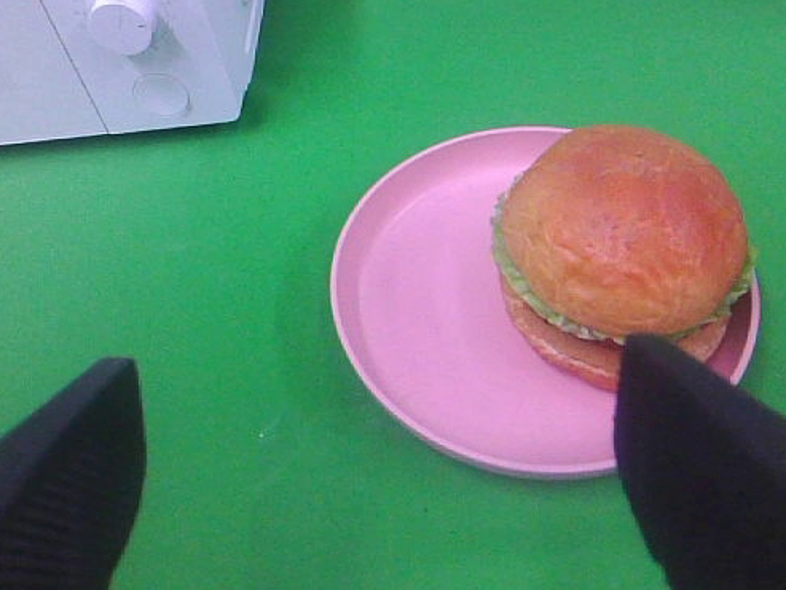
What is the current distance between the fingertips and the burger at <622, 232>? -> Something like 22.6 cm.
